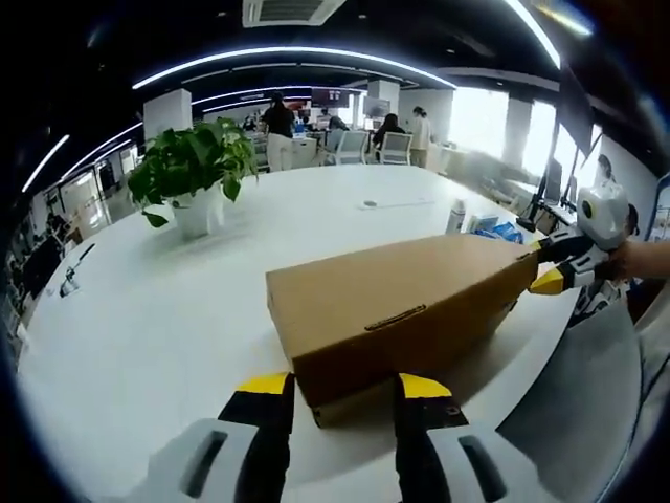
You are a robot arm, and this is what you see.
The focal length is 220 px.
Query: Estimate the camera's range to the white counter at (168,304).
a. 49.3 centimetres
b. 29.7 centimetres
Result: b
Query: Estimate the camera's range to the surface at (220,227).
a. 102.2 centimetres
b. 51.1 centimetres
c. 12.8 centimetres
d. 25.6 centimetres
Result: b
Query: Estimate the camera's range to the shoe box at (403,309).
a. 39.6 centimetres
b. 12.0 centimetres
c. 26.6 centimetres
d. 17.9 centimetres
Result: b
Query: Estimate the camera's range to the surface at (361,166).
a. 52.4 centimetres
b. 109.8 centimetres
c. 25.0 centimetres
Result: b
